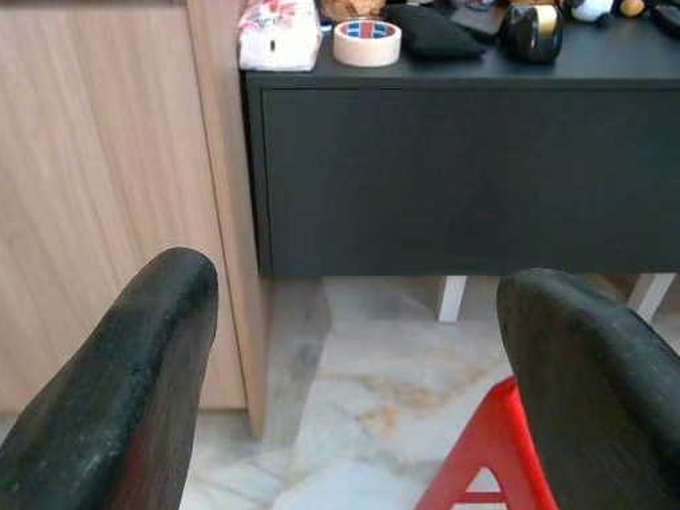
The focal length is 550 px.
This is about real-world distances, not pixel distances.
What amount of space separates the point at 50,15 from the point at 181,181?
192 mm

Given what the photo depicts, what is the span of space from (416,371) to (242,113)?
597mm

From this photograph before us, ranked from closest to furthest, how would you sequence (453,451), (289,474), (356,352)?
(453,451) < (289,474) < (356,352)

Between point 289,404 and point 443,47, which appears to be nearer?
point 443,47

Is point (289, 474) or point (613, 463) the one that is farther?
point (289, 474)

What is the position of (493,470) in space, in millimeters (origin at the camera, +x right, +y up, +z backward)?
(133, -188, -477)

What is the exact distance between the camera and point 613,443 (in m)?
0.068

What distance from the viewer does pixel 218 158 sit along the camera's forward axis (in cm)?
56.7

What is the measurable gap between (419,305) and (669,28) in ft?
2.183

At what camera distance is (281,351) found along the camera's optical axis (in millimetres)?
1074

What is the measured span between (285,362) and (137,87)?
0.665m

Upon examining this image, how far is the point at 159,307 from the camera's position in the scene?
7.7cm

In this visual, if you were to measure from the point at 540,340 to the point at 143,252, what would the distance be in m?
0.609

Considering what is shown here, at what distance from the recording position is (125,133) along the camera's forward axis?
0.535 meters

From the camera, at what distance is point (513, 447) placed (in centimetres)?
43.7

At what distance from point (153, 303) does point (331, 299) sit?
1.122 m

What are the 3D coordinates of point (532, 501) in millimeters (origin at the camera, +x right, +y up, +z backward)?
(139, -179, -397)

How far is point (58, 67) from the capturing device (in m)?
0.488

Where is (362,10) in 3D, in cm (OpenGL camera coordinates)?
(3.3, 37.4, -83.0)

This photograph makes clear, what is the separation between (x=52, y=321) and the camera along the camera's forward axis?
2.329ft

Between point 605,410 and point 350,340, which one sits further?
point 350,340

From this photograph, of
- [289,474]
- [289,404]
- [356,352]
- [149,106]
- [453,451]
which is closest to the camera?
[149,106]

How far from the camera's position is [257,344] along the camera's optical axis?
86.6cm
